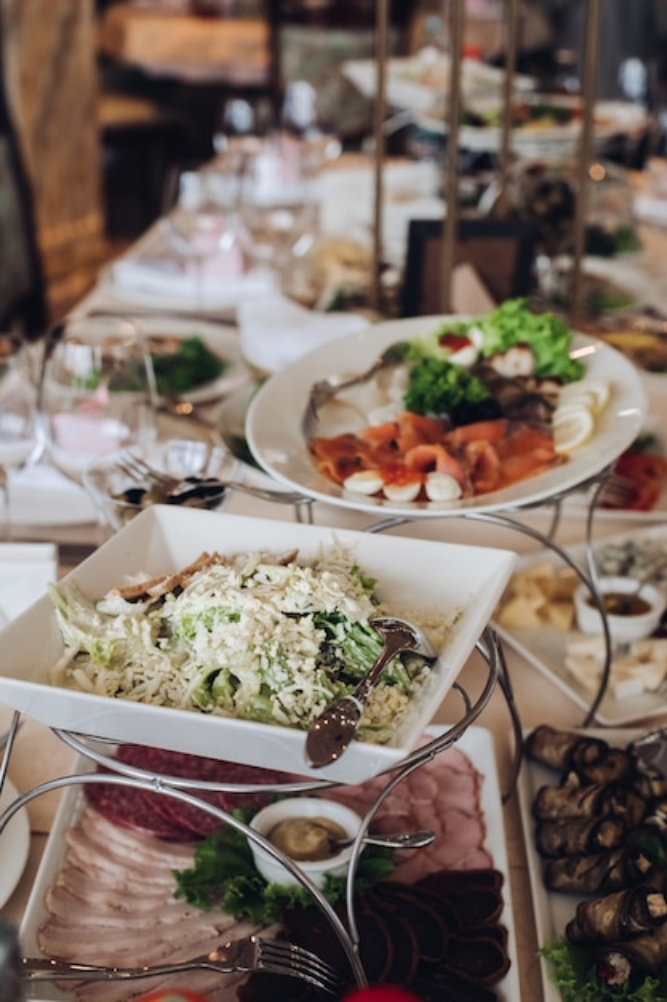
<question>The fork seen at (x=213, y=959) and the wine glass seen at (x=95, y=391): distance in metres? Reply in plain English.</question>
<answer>The Euclidean distance from the fork seen at (x=213, y=959) to the wine glass seen at (x=95, y=391) measures 0.73 metres.</answer>
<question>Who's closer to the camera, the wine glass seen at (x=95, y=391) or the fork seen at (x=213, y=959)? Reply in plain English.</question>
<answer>Of the wine glass seen at (x=95, y=391) and the fork seen at (x=213, y=959), the one in front from the camera's view is the fork.</answer>
